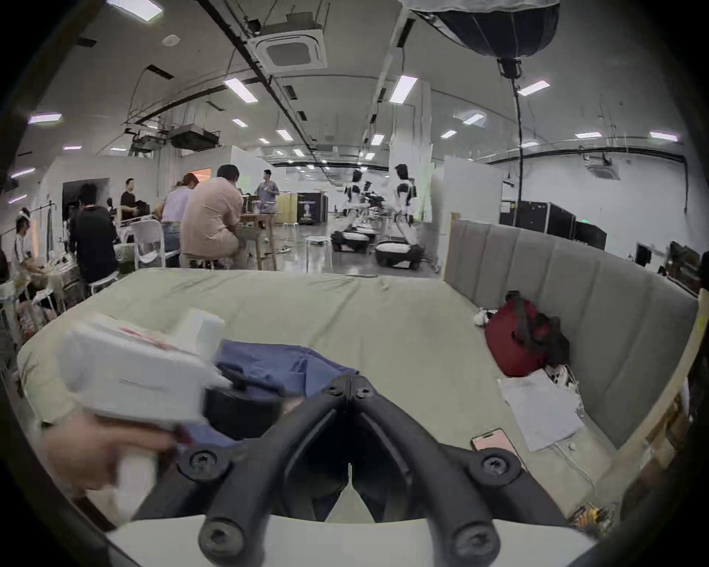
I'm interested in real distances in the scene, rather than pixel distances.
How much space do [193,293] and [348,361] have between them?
707 millimetres

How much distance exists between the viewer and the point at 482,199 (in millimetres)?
2478

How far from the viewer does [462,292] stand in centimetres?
91.4

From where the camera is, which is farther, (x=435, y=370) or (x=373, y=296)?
(x=373, y=296)

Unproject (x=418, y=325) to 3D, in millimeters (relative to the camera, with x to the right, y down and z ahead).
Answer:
(203, 130, 630)

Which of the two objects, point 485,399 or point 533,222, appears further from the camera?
point 533,222

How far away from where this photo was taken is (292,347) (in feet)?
1.565

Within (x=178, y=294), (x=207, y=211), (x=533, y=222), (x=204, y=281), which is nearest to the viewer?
(x=178, y=294)

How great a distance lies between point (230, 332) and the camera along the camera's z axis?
509 mm

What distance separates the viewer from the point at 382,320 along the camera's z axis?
650 mm

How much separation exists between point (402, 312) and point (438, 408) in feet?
1.305

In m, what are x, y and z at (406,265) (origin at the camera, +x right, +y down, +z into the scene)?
(0.747, -0.271, 2.965)

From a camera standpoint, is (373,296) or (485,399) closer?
(485,399)

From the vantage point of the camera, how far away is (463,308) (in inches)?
29.68

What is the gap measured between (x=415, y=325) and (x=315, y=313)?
317 mm

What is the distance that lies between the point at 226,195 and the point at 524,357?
1.825 metres

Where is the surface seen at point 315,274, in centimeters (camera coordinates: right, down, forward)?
(-19.2, -4.8, 103.1)

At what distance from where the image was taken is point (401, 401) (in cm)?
35.7

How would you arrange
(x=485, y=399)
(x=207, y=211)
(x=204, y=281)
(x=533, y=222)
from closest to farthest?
(x=485, y=399) → (x=204, y=281) → (x=207, y=211) → (x=533, y=222)

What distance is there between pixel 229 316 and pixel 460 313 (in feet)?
2.632

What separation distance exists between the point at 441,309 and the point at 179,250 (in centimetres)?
205.1

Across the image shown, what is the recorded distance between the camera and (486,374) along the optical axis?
1.355 ft

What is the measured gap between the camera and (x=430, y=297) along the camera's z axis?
84.9 cm
